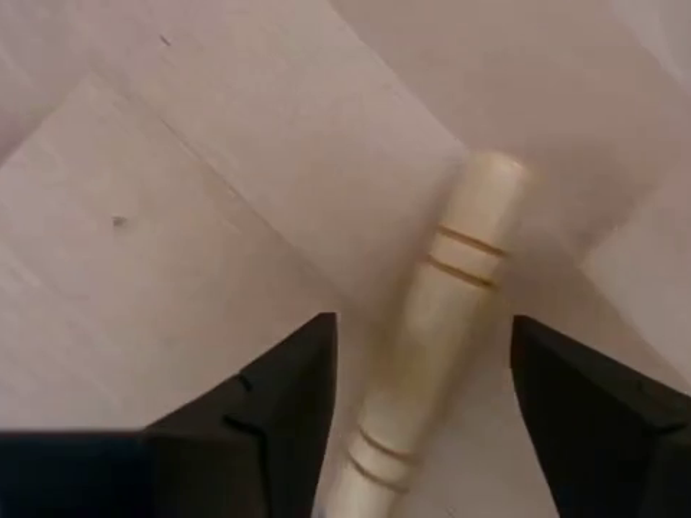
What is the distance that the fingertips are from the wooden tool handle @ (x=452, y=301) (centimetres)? 0.9 centimetres from the fingertips.
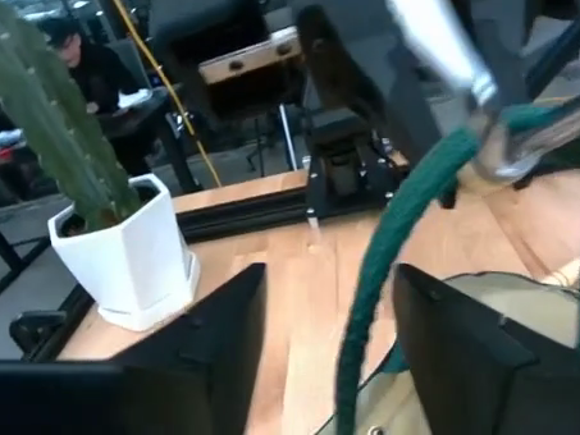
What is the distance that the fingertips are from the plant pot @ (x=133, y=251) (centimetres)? 37.8 centimetres from the fingertips.
